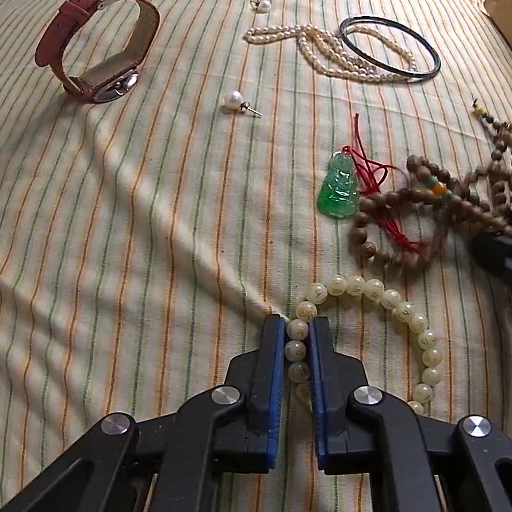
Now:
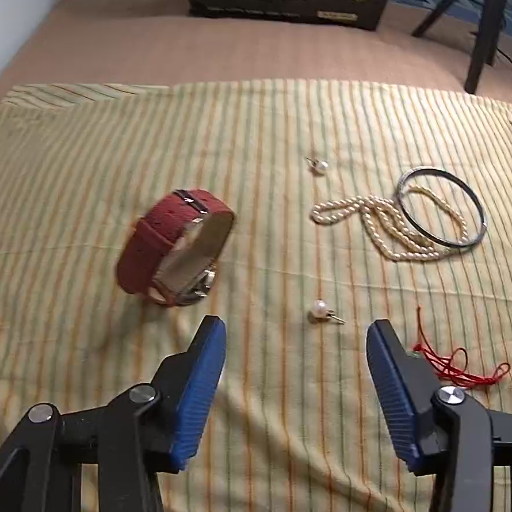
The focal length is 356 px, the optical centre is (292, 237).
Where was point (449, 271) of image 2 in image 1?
[392, 93]
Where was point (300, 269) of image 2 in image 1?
[223, 72]
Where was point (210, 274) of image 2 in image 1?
[132, 77]
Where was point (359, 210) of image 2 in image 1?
[296, 35]
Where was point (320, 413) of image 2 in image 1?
[219, 204]
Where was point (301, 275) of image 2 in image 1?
[223, 76]
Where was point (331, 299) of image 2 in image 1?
[250, 96]
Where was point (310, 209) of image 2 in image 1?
[244, 32]
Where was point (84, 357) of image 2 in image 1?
out of view
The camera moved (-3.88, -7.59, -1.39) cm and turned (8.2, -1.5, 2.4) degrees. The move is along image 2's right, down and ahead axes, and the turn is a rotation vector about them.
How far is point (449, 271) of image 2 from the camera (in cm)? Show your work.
Same point in image 1: (392, 93)
Lens distortion: too large to triangulate
Depth by eye ≈ 20.1 cm
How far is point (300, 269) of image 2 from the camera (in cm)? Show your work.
Same point in image 1: (223, 72)
Lens distortion: too large to triangulate
Depth by eye ≈ 19.1 cm
